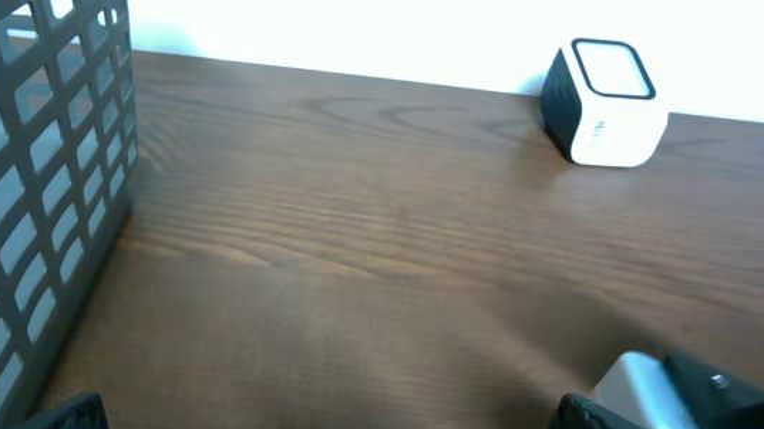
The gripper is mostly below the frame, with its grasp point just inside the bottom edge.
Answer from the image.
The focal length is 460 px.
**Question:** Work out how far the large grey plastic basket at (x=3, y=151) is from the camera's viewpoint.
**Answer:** Roughly 169 millimetres

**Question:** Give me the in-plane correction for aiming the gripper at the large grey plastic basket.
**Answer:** Left by 118 millimetres, up by 33 millimetres

